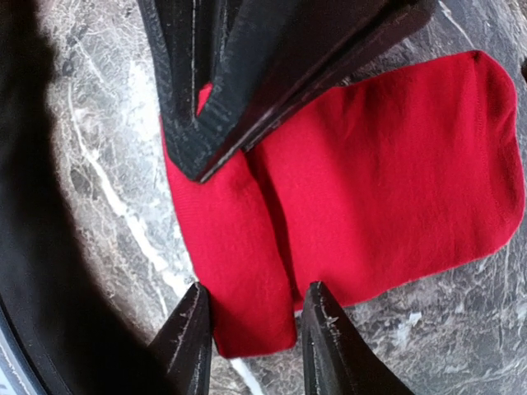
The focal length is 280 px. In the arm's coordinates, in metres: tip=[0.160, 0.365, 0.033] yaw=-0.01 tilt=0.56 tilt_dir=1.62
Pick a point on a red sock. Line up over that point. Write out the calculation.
Red sock: pixel (387, 181)
Spot straight below the gripper: (259, 297)
Offset right in the image ≈ 0.046 m
Offset up in the image ≈ 0.035 m
Image right, in the arm's axes = (cos(yaw), sin(yaw)) = (cos(-0.01), sin(-0.01)) = (1.000, -0.010)
Image up, in the arm's axes = (-sin(yaw), cos(yaw)) = (0.010, 1.000)
Move = offset right · image right + offset up · image up = 0.046 · (1.000, -0.010) + 0.035 · (0.010, 1.000) = (0.046, 0.035) m
Goal = tip + move = (0.160, 0.365) + (0.046, 0.035) = (0.206, 0.400) m
Distance to move = √(0.046² + 0.035²) = 0.058 m
Already lined up (within 0.02 m)? 0.058 ≥ 0.02, so no
